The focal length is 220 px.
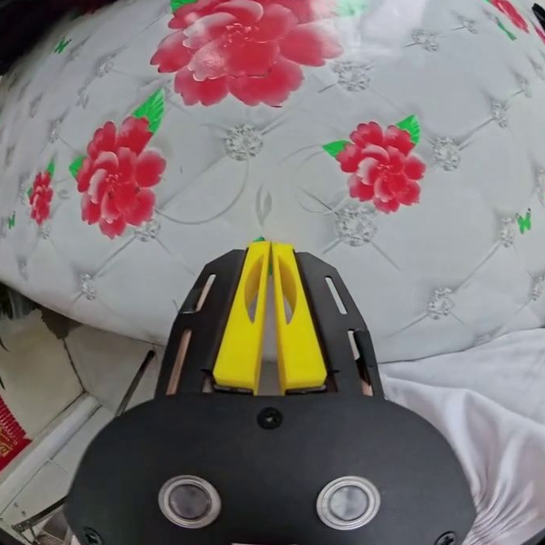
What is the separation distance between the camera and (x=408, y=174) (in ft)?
0.559

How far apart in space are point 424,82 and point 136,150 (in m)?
0.317

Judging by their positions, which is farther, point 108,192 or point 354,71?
point 108,192

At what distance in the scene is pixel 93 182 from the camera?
0.666 ft

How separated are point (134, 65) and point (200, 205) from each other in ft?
0.697

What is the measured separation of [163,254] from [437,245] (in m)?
0.274

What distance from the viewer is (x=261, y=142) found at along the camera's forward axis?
17.7 cm

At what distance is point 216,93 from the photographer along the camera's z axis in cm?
16.8

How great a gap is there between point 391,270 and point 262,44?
0.261 meters

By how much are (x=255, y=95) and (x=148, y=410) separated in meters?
0.234

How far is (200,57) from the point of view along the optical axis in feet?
0.517

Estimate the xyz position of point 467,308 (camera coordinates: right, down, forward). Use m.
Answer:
(0.219, 0.048, 0.194)

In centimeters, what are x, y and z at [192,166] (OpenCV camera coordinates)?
(-7.7, -9.8, 18.8)

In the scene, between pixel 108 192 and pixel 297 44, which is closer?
pixel 297 44

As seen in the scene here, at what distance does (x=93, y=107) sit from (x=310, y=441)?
1.214 feet

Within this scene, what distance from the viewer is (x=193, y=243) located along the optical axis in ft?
0.668

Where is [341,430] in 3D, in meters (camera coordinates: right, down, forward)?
(0.017, 0.041, 0.048)

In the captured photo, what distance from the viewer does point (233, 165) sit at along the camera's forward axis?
7.25 inches

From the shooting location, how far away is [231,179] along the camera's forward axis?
187mm

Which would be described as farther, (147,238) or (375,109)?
(147,238)

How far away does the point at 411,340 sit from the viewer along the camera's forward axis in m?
0.209
